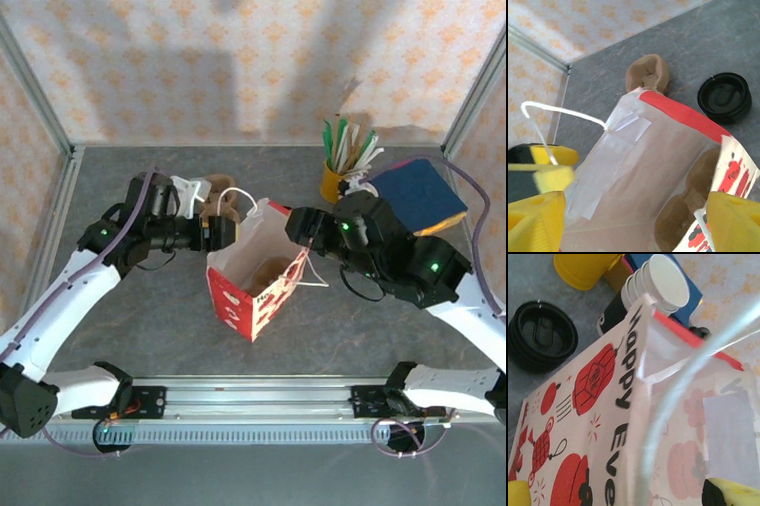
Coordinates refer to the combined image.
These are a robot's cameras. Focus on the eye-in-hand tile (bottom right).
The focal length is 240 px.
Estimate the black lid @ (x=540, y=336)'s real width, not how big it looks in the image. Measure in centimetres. 9.9 cm
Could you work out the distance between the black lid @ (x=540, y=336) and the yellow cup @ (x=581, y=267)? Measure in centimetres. 17.9 cm
